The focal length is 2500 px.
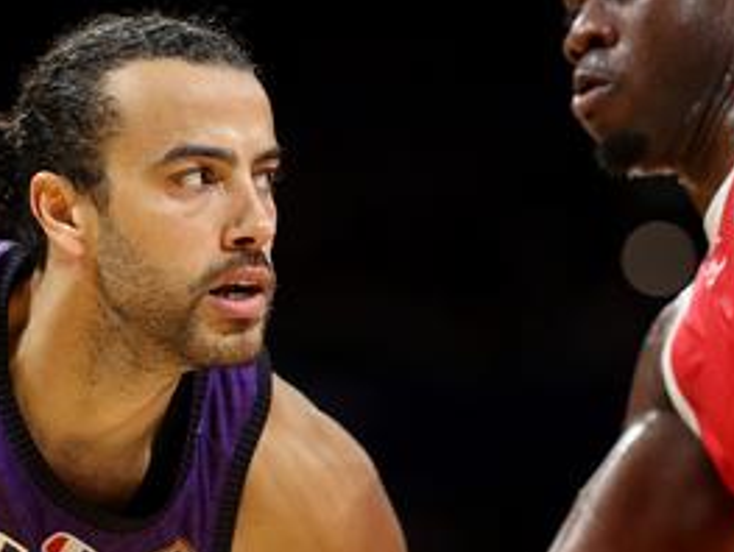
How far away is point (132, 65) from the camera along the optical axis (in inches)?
165

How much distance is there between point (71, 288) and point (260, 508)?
495 mm

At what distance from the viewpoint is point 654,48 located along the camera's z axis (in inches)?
176

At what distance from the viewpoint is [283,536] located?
4232 mm

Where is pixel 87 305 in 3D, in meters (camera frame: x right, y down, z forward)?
(-0.46, 0.05, 4.07)

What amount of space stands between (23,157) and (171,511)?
70 cm

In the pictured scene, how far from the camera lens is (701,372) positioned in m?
4.36

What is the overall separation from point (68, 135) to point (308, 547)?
2.66 feet

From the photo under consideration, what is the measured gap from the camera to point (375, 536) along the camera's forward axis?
4309 mm

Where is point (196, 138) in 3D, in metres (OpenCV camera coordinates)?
(-0.28, -0.23, 4.08)

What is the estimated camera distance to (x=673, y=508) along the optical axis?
451cm

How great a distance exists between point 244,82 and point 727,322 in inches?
35.5

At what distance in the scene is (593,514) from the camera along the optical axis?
180 inches

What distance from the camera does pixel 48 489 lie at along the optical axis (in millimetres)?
3961

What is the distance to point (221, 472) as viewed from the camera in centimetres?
415

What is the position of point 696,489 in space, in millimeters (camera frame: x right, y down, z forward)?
(591, 384, 4512)
